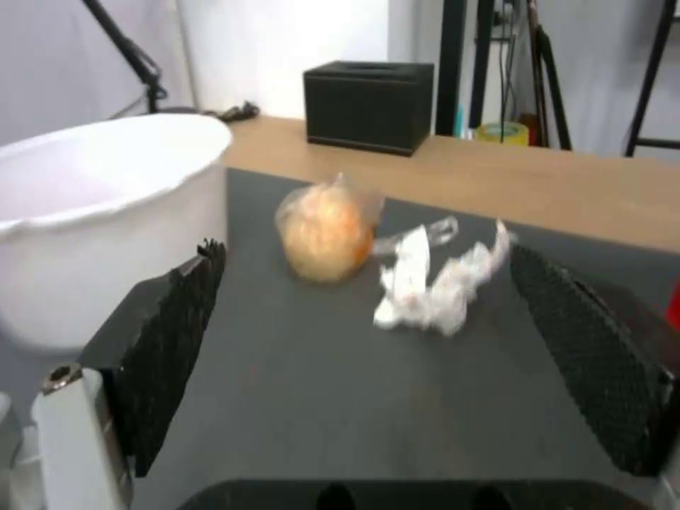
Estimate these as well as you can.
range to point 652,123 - 2.26 m
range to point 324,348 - 0.24 m
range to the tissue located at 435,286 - 0.24 m
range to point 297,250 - 0.29 m
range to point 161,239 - 0.24 m
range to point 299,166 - 0.52 m
